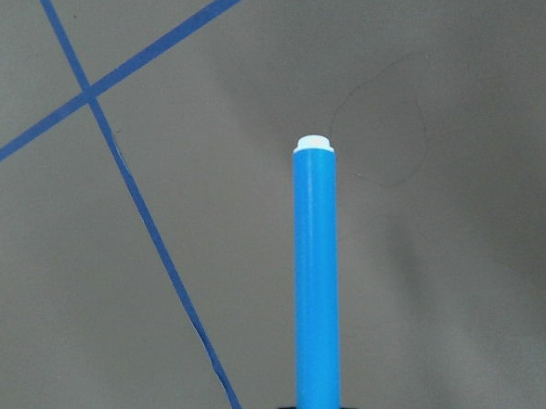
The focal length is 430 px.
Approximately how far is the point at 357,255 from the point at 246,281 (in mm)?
94

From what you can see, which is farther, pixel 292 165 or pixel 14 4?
pixel 14 4

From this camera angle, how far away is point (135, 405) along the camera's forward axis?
42.6cm

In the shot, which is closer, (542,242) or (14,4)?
(542,242)

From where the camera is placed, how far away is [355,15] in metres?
0.27

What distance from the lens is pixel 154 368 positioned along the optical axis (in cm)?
40.5

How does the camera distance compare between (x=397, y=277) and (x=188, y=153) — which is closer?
(x=397, y=277)

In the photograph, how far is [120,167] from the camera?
364 millimetres

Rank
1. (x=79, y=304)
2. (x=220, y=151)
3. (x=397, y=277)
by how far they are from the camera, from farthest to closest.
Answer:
1. (x=79, y=304)
2. (x=220, y=151)
3. (x=397, y=277)

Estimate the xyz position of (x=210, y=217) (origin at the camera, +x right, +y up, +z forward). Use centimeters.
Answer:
(-5.0, -1.0, 34.3)

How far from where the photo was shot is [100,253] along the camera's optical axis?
1.297 ft

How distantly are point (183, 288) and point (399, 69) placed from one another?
245 millimetres

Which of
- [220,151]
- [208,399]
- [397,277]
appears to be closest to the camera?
[397,277]

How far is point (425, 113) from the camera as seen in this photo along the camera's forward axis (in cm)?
26.8

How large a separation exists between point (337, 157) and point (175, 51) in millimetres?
145

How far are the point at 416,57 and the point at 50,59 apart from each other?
29.6 centimetres

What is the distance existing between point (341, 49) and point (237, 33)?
0.247 ft

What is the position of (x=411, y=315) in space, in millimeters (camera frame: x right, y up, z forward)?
(98, -79, 302)

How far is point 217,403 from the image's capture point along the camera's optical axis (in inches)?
15.22

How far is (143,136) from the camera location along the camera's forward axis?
0.35m

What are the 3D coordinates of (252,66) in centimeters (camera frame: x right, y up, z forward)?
(-1.5, 9.8, 30.1)

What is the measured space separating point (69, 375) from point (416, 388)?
0.35 metres

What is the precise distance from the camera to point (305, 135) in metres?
0.30
